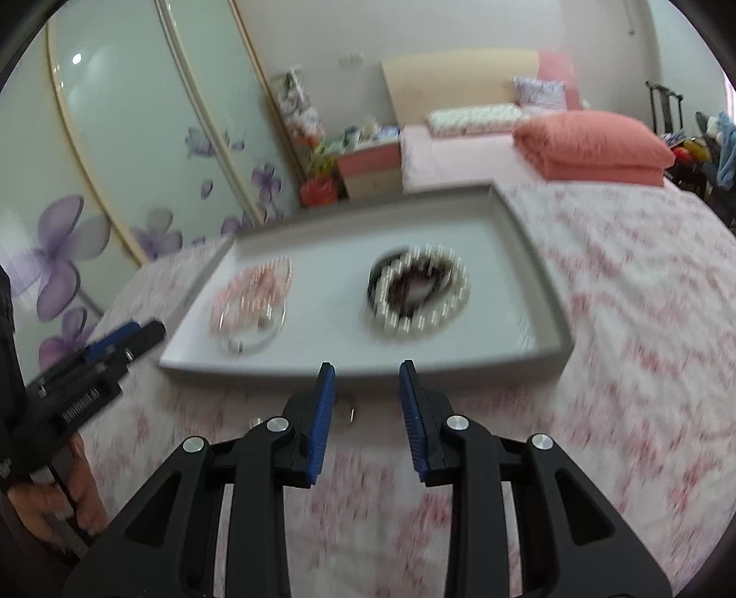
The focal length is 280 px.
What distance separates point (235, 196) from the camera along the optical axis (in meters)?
1.419

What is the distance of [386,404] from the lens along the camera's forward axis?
15.9cm

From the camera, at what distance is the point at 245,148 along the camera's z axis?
147.4 cm

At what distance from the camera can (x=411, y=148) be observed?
56.25 inches

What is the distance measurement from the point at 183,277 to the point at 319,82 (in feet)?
6.593

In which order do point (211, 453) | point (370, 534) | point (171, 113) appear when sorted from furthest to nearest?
point (171, 113) → point (370, 534) → point (211, 453)

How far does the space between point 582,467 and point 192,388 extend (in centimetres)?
28.9

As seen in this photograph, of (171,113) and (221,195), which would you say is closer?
(171,113)

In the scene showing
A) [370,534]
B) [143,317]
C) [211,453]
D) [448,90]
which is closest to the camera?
[211,453]

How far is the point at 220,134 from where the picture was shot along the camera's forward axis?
1.208m

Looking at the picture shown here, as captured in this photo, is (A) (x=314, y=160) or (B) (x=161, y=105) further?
(A) (x=314, y=160)

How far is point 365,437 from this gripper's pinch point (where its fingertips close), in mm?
46

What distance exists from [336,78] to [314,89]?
0.193 metres

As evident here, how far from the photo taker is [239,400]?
18.8 cm

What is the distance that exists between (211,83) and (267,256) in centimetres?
162.6

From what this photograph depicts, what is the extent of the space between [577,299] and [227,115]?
1.850 m

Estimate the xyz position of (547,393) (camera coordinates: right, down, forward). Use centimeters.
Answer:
(10.2, 5.4, 13.2)

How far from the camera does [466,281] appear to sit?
0.659 feet

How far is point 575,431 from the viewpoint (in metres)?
0.110

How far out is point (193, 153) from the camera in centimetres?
108.4

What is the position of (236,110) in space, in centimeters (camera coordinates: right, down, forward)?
(-82.4, -118.0, 135.1)

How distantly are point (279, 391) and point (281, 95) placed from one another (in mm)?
2144

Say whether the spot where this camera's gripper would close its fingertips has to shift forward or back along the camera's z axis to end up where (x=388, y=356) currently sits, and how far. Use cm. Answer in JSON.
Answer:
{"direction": "forward", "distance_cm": 5.4}

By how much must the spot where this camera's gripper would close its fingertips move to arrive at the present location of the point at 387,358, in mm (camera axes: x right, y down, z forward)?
(12, 3, 53)

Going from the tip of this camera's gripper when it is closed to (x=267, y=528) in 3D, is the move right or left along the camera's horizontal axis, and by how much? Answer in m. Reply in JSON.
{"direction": "left", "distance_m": 0.022}

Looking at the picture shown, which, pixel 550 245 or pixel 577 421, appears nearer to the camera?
pixel 577 421

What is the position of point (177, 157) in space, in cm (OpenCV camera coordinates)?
(-89.2, -66.2, 98.7)
